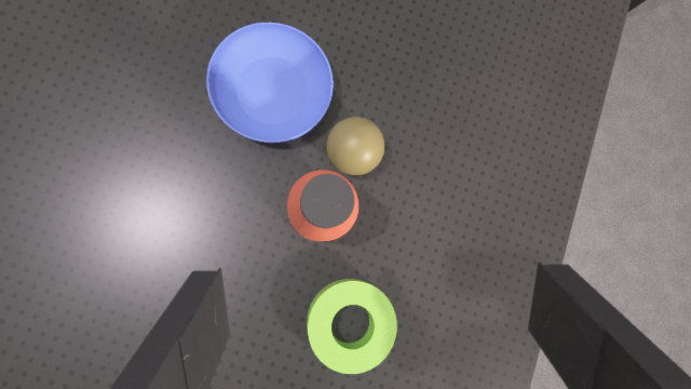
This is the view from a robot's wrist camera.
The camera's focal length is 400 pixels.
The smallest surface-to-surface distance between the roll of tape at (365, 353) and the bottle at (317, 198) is 33 mm.
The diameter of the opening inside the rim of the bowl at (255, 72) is 91 mm.
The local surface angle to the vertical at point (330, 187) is 90°.
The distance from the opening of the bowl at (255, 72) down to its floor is 19 mm.
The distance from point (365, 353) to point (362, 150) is 147 mm.
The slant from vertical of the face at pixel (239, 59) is 58°.
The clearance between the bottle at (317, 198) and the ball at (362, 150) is 12 mm.
